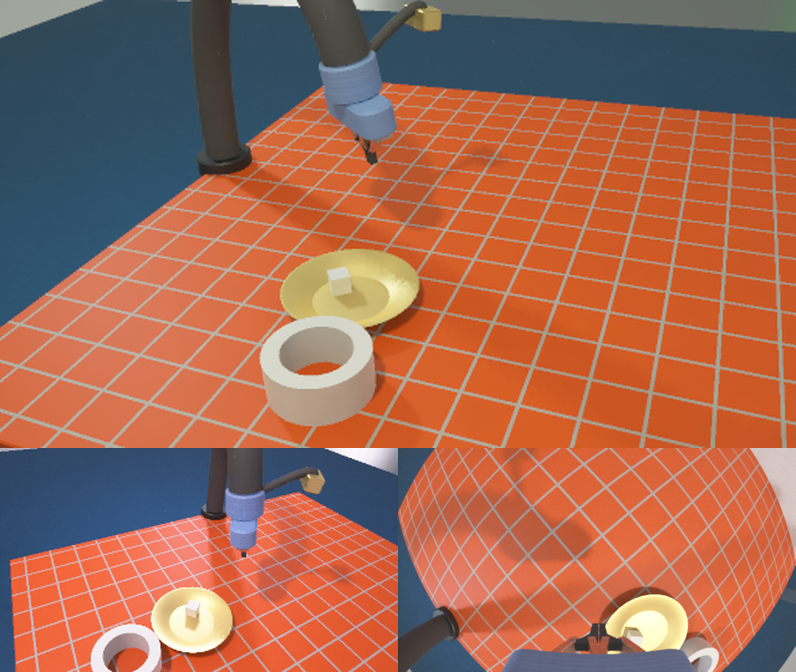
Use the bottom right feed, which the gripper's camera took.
<question>So how far away from us is the plate at (x=651, y=621) in this picture?</question>
<answer>288 millimetres</answer>
<question>What is the direct line distance between the surface at (x=571, y=469) and the surface at (x=464, y=578)?</question>
<answer>306 millimetres</answer>
<question>Estimate the distance between the camera and the block at (x=635, y=636).</question>
<answer>265 millimetres</answer>
<question>What distance is the surface at (x=641, y=487) from the camera at?</question>
<answer>270 millimetres</answer>
<question>Does the gap between the lens and the surface at (x=571, y=469) exceed 600 millimetres? Yes or no?</question>
<answer>no</answer>
